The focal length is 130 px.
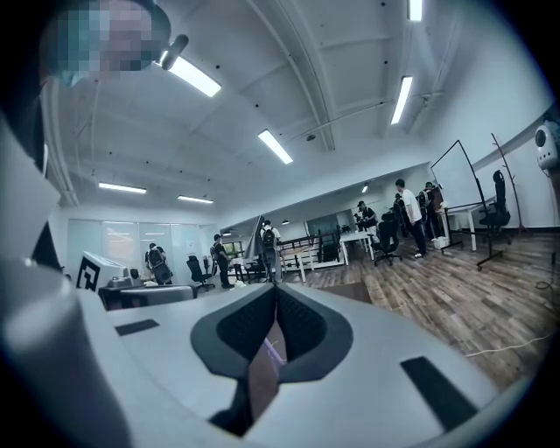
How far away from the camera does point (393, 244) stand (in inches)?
88.31

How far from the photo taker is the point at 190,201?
4.777 m

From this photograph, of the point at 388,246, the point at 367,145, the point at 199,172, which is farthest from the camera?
the point at 199,172

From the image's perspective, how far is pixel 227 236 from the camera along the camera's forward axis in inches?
219.94

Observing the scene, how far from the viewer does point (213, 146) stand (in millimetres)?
2981

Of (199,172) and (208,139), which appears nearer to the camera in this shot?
(208,139)

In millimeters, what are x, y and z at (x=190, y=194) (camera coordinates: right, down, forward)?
(-3628, -1086, 4722)

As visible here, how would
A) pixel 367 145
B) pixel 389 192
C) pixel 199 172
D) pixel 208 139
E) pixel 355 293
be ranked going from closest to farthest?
pixel 355 293 < pixel 208 139 < pixel 367 145 < pixel 199 172 < pixel 389 192

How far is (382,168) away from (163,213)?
7.204 metres

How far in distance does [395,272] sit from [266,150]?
4.259 metres

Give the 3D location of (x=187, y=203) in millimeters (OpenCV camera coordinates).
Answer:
(-3692, -722, 4661)

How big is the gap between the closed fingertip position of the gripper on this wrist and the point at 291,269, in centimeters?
420.1

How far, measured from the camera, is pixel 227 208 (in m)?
5.681

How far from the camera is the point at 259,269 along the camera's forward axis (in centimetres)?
390.4

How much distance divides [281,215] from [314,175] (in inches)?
90.54

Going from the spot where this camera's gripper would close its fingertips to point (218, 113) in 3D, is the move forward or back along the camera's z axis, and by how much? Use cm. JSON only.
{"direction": "forward", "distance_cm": 197.3}

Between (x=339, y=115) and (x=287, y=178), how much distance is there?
2453mm

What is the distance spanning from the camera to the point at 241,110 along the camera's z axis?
2.159 metres

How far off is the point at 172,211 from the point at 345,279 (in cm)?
574.6

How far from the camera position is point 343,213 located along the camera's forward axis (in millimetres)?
5281

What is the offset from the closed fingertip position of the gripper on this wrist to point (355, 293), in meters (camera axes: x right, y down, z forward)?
(0.370, 0.292, 0.428)

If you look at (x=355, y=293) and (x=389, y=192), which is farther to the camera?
(x=389, y=192)

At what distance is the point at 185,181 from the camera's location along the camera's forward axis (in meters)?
3.849

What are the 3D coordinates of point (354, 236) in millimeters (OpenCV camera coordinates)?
(2042, 417, 3302)

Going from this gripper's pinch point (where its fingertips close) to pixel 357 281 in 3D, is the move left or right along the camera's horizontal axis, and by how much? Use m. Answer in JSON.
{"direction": "right", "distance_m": 1.447}

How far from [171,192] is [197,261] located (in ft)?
9.068
